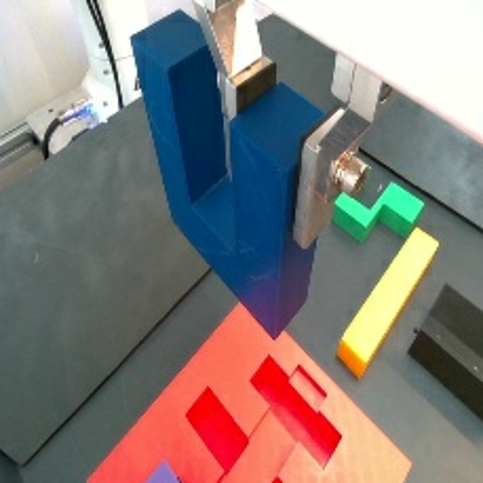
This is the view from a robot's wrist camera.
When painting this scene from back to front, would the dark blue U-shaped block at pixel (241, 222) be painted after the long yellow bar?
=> yes
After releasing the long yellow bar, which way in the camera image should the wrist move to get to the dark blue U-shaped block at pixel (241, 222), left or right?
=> left
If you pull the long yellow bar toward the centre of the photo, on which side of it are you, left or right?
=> left
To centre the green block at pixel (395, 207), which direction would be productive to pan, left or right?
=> right
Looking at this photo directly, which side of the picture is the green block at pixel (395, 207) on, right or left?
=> right
